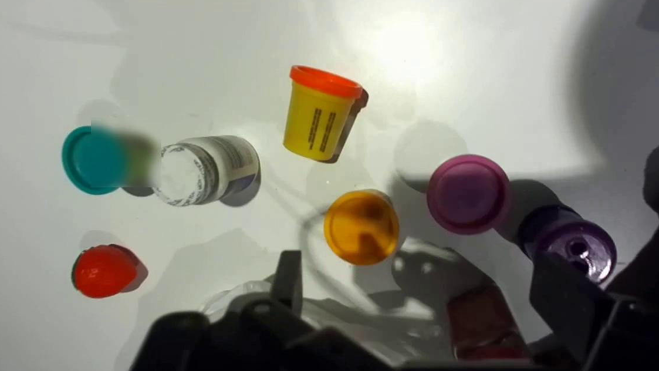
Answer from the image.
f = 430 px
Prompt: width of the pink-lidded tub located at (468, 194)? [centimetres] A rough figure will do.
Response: About 5 centimetres.

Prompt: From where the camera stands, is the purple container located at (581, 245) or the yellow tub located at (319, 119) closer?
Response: The purple container.

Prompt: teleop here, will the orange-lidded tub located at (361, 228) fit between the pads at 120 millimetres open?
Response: Yes.

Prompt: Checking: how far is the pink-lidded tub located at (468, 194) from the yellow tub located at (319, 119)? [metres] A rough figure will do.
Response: About 0.11 metres.

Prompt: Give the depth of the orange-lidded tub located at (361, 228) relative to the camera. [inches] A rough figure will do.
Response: About 11 inches.

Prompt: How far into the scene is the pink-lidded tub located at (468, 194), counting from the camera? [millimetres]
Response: About 280 millimetres.

